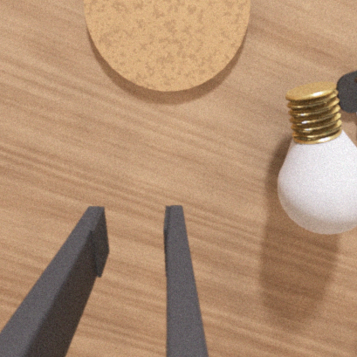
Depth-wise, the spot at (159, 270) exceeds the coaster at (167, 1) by 7.5 cm.
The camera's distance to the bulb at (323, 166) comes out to 17.8 cm.
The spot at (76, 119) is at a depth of 21.6 cm.
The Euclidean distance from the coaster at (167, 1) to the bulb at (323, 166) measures 11.8 cm.
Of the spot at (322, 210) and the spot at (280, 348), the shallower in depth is the spot at (322, 210).
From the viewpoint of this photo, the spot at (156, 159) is 22.6 cm away.
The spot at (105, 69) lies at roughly 20.4 cm from the camera.
